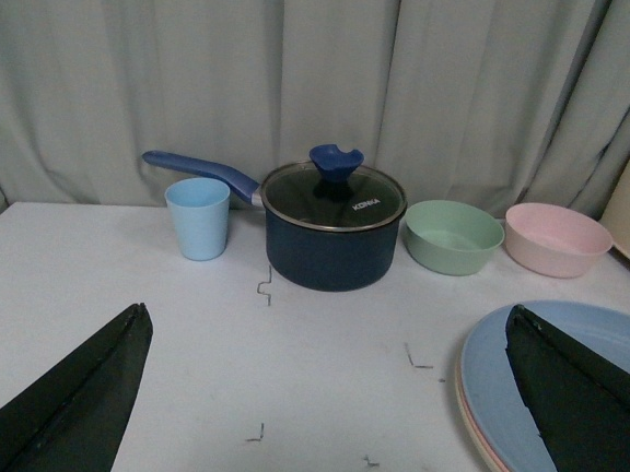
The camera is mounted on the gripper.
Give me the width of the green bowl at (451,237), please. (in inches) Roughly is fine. 5 inches
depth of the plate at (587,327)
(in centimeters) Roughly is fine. 42 centimeters
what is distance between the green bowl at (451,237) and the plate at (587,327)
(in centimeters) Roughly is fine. 20 centimeters
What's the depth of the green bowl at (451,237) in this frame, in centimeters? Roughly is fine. 59 centimeters
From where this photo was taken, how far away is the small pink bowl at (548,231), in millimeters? 596 millimeters
